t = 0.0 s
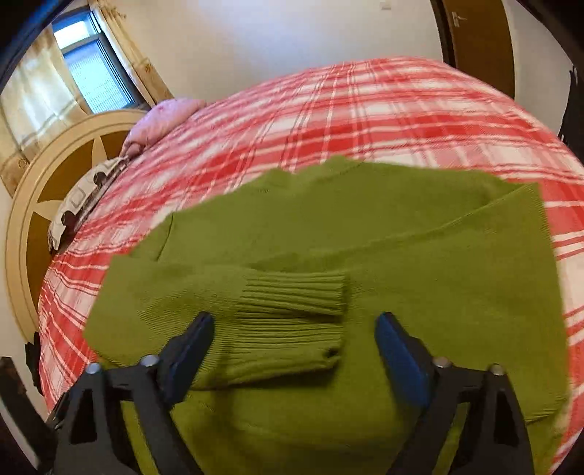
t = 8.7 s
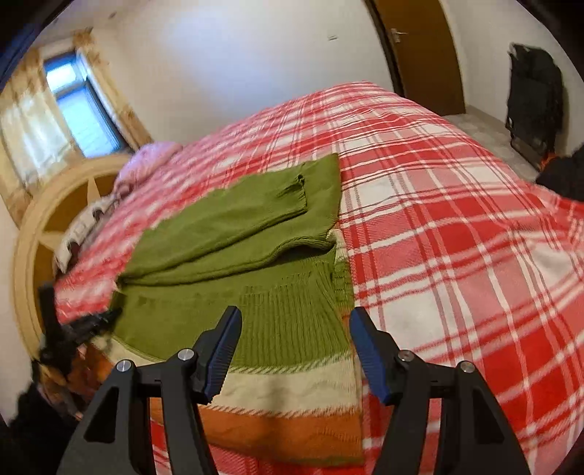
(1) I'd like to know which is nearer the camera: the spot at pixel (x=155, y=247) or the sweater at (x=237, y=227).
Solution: The sweater at (x=237, y=227).
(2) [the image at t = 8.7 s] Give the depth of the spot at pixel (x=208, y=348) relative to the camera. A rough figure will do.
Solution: 0.08 metres.
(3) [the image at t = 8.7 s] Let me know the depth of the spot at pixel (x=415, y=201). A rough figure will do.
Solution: 0.21 metres.
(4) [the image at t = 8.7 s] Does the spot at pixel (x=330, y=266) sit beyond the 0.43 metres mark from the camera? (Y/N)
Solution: N.
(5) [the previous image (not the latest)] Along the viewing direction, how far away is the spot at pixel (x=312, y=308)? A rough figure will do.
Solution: 0.12 metres.
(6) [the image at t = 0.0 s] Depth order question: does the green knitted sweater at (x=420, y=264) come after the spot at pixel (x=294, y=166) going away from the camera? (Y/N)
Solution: N.
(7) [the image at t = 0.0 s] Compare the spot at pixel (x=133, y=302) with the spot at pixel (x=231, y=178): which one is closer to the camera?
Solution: The spot at pixel (x=133, y=302).
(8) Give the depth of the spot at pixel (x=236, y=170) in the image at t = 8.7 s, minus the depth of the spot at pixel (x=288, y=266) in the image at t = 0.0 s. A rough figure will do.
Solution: 0.34 metres.
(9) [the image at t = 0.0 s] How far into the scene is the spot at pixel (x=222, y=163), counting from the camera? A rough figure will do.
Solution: 0.32 metres.
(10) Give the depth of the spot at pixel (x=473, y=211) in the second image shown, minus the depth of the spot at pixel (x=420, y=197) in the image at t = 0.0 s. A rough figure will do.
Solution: 0.03 metres.
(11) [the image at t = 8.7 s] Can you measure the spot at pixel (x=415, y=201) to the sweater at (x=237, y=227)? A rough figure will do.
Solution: 0.22 metres.
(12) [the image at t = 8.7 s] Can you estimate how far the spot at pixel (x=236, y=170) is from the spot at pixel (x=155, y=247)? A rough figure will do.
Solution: 0.25 metres.
